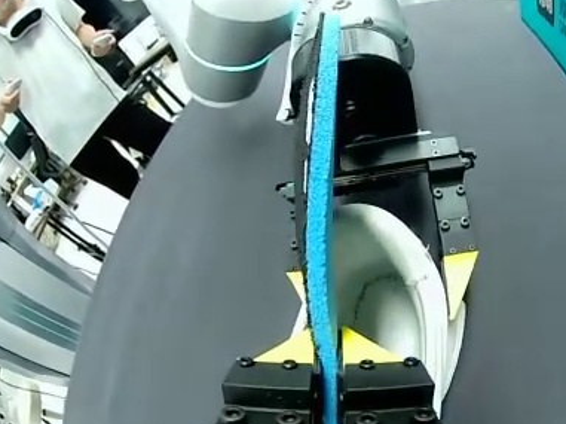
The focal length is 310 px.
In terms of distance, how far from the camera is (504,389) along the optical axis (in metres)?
0.134

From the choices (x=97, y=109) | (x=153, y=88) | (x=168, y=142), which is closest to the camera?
(x=168, y=142)

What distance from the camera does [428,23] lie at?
39.7cm

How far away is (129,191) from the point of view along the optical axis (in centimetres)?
115.8

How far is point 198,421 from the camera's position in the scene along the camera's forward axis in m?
0.222

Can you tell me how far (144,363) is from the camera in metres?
0.286

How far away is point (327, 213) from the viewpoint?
0.090 meters

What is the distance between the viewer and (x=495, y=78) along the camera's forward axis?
270 millimetres

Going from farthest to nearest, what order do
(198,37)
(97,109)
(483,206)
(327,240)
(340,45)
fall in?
(97,109) → (198,37) → (483,206) → (340,45) → (327,240)

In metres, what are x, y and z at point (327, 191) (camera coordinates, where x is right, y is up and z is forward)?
(0.013, 0.006, 0.089)

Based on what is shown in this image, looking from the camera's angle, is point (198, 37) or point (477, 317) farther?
point (198, 37)

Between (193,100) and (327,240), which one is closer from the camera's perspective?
(327,240)

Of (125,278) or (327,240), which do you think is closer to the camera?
(327,240)

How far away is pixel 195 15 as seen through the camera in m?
0.245

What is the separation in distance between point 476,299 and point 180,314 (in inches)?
10.62

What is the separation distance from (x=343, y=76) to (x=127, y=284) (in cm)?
37.1

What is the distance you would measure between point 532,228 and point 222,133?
42.1cm

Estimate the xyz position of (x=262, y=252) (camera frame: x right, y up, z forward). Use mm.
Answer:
(-20, -37, 292)

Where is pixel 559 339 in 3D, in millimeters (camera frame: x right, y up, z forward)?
(172, -84, 128)

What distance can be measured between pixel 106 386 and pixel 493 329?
0.408m

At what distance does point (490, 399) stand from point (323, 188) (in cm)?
17.4

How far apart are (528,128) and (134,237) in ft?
1.662

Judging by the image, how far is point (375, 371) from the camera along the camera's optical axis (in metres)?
0.077
